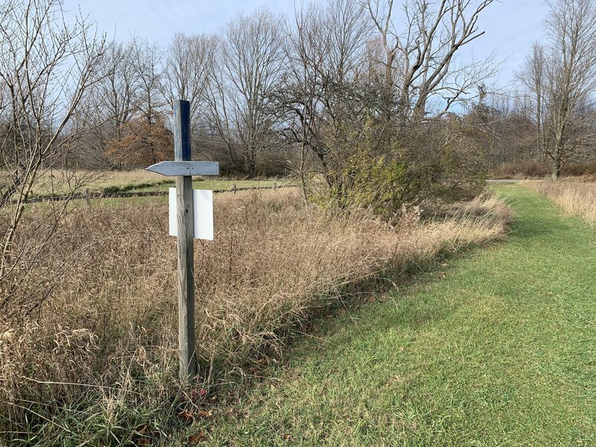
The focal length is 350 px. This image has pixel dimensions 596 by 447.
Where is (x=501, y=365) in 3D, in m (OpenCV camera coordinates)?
(1.79, 1.25, 3.05)

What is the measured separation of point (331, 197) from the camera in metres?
7.80

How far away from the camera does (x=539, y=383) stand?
109 inches

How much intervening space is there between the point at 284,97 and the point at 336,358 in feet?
21.7

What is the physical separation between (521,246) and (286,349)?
21.9 feet

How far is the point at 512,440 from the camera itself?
86.7 inches

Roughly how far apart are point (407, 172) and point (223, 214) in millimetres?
4634

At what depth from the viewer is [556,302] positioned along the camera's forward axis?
4516mm

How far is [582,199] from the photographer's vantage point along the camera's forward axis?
536 inches

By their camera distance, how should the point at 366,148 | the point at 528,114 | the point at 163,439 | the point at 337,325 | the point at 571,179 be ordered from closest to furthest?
the point at 163,439 → the point at 337,325 → the point at 366,148 → the point at 571,179 → the point at 528,114

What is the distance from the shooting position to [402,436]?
87.7 inches

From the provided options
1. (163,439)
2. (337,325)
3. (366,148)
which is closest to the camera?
(163,439)

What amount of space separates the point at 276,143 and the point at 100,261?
5561mm

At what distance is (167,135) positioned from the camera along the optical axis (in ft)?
109

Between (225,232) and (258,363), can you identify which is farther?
(225,232)

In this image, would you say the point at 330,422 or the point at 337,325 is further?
the point at 337,325

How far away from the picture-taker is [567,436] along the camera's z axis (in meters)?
2.23

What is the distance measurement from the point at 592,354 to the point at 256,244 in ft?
12.3

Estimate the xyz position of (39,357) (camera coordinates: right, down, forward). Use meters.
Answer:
(-1.74, 0.90, 2.33)

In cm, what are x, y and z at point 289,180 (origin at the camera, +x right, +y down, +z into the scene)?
(-22, -112, 907)

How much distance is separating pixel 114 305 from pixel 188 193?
1.53 meters

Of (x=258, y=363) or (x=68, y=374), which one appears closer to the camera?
(x=68, y=374)

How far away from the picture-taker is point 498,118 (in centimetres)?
1688
